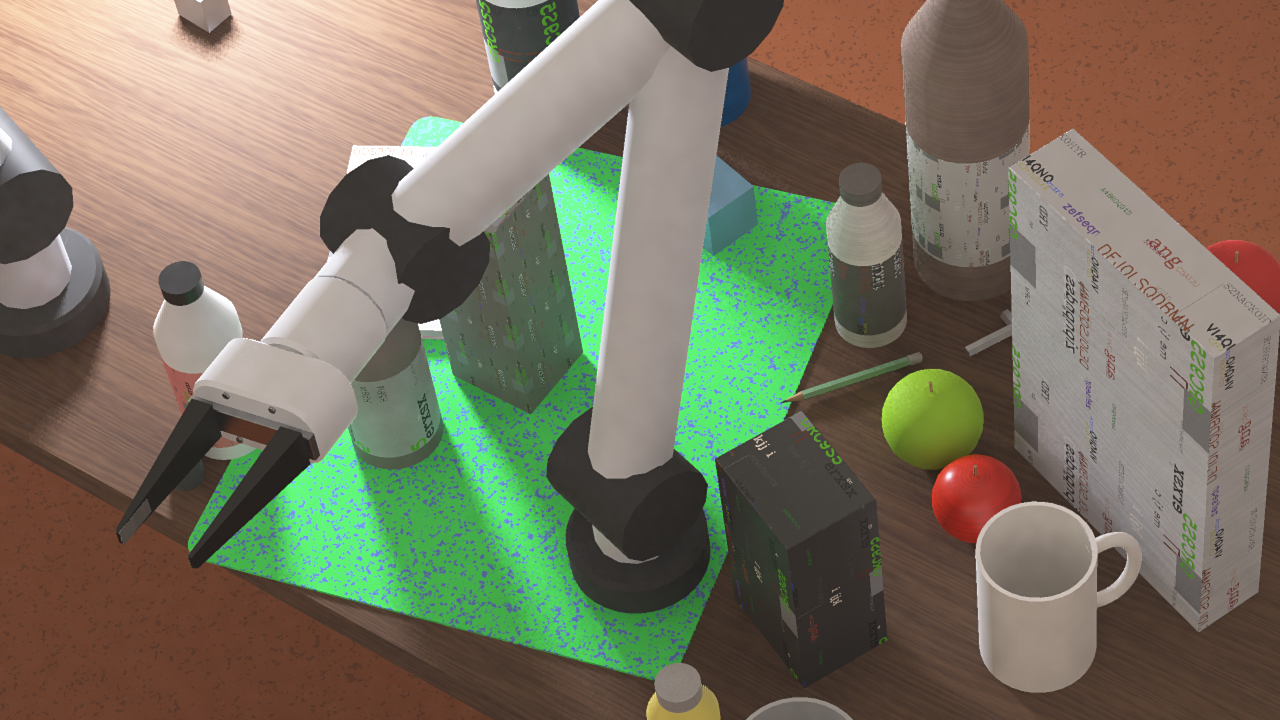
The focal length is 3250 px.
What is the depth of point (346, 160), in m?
2.56
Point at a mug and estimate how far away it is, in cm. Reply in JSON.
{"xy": [1041, 568], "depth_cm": 221.7}
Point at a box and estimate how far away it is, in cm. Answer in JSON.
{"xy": [1140, 376], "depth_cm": 208.0}
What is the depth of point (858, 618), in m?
2.20
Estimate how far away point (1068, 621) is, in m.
2.14
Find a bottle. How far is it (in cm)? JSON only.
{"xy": [866, 260], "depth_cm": 231.6}
